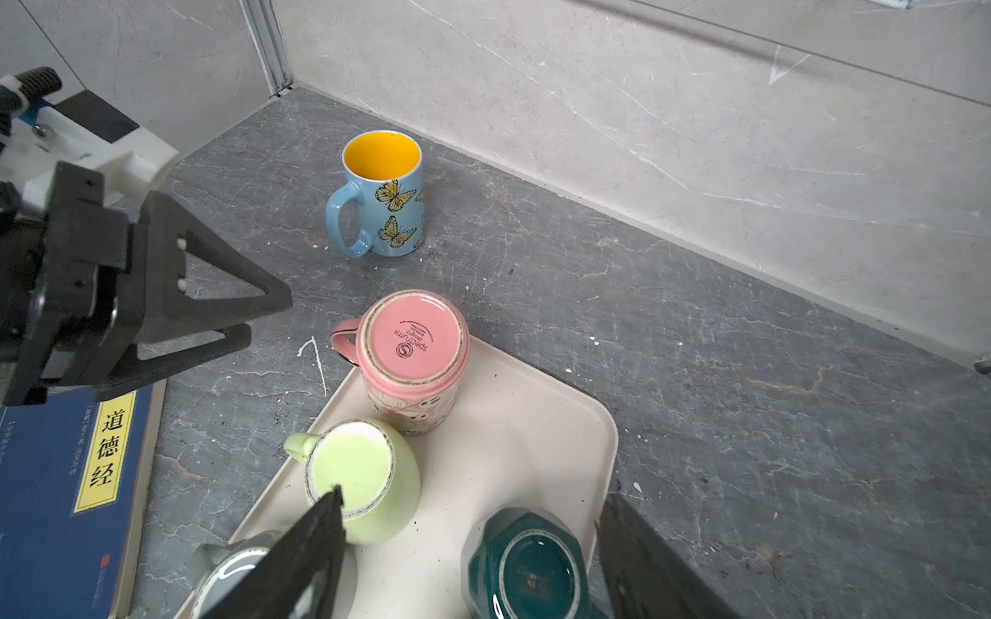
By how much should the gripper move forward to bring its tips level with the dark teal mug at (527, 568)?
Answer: About 5.4 centimetres, forward only.
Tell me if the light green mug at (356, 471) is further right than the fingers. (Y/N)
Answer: N
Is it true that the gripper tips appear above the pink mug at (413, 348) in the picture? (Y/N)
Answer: N.
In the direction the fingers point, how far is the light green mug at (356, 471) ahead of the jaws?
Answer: 9.4 centimetres ahead.
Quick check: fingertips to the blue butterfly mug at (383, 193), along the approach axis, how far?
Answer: 31.1 centimetres.
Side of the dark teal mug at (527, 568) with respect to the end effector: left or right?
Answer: Easy: right.
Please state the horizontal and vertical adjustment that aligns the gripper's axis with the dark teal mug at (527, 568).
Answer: The sideways and vertical offset from the gripper's axis to the dark teal mug at (527, 568) is 2.8 centimetres to the right and 12.5 centimetres down.
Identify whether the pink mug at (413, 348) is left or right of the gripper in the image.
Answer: It's left for the pink mug at (413, 348).
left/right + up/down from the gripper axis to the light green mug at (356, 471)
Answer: Move 7.9 centimetres to the left and 10.0 centimetres down.
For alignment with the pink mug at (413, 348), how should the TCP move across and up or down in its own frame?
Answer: To line the gripper up with the pink mug at (413, 348) in its own frame, it should move 5.0 centimetres to the left and 5.1 centimetres down.
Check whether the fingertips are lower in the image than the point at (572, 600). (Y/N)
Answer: N.
